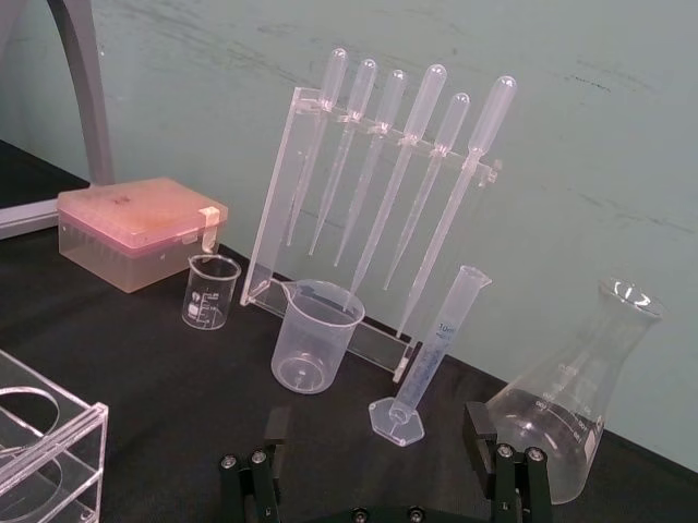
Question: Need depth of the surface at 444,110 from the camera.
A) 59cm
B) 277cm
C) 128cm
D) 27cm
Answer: A) 59cm

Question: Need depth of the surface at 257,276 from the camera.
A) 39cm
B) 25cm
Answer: A) 39cm

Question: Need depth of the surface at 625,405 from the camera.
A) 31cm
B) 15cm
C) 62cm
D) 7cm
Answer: C) 62cm

